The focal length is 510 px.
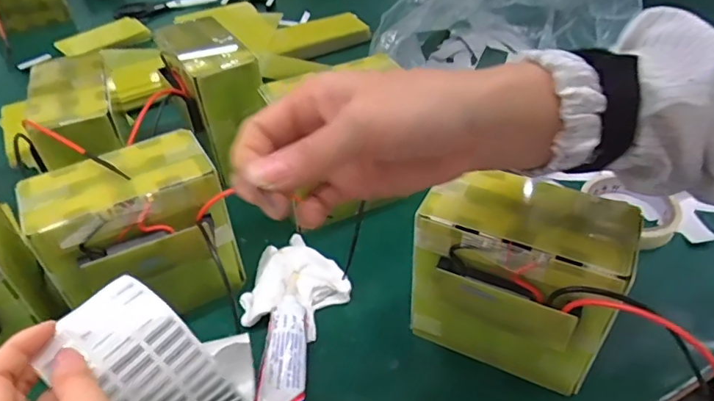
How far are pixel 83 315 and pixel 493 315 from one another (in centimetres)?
26.3

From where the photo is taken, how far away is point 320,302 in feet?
1.558

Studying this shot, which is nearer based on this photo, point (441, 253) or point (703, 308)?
point (441, 253)

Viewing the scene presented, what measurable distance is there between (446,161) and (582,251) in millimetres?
145

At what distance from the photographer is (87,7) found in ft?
3.320

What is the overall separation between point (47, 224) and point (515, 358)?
0.358m

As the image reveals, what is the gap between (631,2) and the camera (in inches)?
25.58

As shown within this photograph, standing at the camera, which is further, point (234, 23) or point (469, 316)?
point (234, 23)

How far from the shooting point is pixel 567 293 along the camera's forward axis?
0.329m

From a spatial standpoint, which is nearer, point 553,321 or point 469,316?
point 553,321

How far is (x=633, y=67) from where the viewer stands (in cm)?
25.6

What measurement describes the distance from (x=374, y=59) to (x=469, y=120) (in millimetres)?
327

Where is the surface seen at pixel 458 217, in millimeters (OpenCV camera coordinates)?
(69, 11, 352)

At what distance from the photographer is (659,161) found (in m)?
0.272

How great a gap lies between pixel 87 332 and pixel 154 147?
184 millimetres

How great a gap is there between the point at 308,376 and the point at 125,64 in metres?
0.603

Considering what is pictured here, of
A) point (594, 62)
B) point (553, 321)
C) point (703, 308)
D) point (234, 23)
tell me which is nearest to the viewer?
point (594, 62)

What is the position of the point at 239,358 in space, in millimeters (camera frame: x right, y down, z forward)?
(-85, 115, 371)

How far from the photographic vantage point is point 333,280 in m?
0.479

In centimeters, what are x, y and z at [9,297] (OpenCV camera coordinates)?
(-25.7, 7.1, 37.5)

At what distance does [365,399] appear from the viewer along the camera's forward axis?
0.399 meters

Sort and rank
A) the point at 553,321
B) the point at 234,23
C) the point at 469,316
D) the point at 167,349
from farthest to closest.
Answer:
1. the point at 234,23
2. the point at 469,316
3. the point at 553,321
4. the point at 167,349

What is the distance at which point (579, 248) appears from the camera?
329mm
